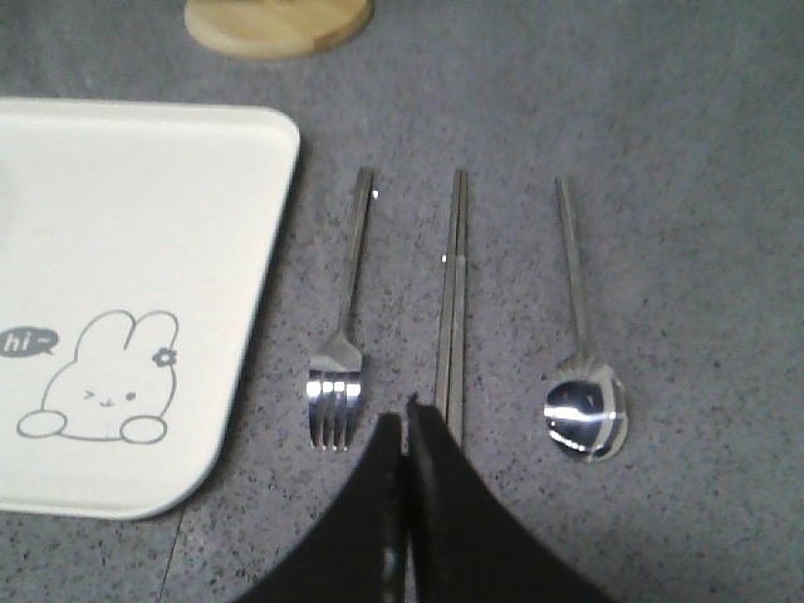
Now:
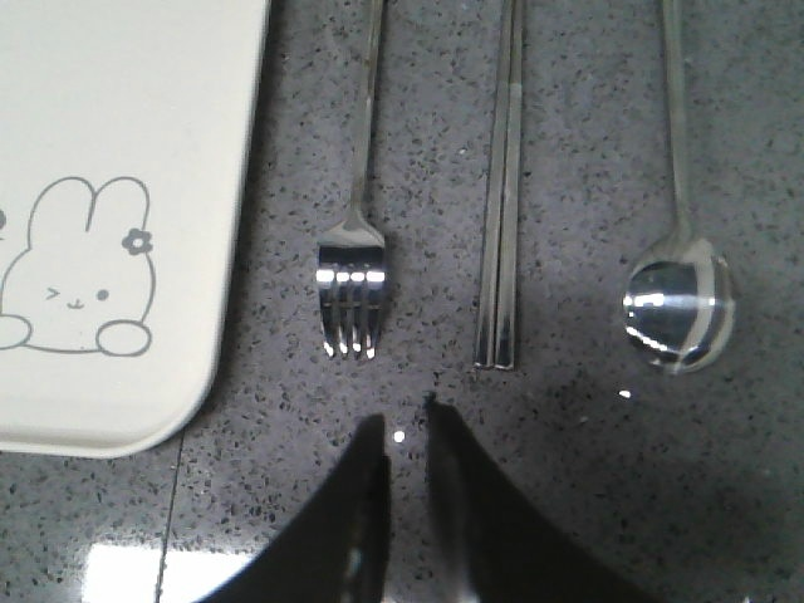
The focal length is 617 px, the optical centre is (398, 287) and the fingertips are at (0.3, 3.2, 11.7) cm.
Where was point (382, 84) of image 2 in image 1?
[364, 255]
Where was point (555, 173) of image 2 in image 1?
[491, 316]
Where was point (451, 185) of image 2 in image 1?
[413, 322]
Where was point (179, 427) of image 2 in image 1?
[182, 498]
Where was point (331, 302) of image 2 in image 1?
[317, 401]
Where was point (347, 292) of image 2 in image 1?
[330, 394]
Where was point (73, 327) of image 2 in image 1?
[102, 420]
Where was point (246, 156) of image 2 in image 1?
[259, 297]
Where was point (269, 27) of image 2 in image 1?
[285, 210]
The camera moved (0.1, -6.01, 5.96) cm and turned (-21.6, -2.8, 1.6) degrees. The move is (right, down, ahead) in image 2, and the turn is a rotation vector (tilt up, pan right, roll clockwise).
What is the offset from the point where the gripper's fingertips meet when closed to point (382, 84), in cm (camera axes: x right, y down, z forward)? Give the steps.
Same point in image 1: (364, 255)
Lens distortion: small
Without the rotation = (364, 255) rotated by (21.6, 2.8, -1.6) degrees = (388, 6)
Shift in y = 6 - 84 = -78 px
Pixels from centre = 6 - 287 = -281 px
Depth = (focal length × move down - pixels from centre × move ahead) / shift = (617 × (-6.01) - (-281) × 5.96) / (-78) = (-3708.17 - (-1674.76)) / (-78) = -2033.41 / (-78) = 26.1 cm
Right of the camera = (x - centre x) × depth / focal length = (382 - 398) × 26.1 / 617 = -0.7 cm
Down from the camera = (y - centre y) × depth / focal length = (84 - 287) × 26.1 / 617 = -8.6 cm
From the fingertips = (right, down, depth) - fingertips = (-0.7, -8.6, 26.1) - (0.3, 3.2, 11.7) = (-1.0, -11.8, 14.4) cm
If I closed now, would that point be between the fingertips? no
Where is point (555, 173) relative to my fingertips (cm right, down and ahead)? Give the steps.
Same point in image 1: (491, 316)
Lens distortion: small
Without the rotation = (491, 316) rotated by (21.6, 2.8, -1.6) degrees = (526, 71)
Shift in y = 71 - 173 = -102 px
Pixels from centre = 71 - 287 = -216 px
Depth = (focal length × move down - pixels from centre × move ahead) / shift = (617 × (-6.01) - (-216) × 5.96) / (-102) = (-3708.17 - (-1287.36)) / (-102) = -2420.81 / (-102) = 23.7 cm
Right of the camera = (x - centre x) × depth / focal length = (555 - 398) × 23.7 / 617 = 6.0 cm
Down from the camera = (y - centre y) × depth / focal length = (173 - 287) × 23.7 / 617 = -4.4 cm
From the fingertips = (right, down, depth) - fingertips = (6.0, -4.4, 23.7) - (0.3, 3.2, 11.7) = (5.7, -7.6, 12.0) cm
If I closed now, would that point be between the fingertips? no
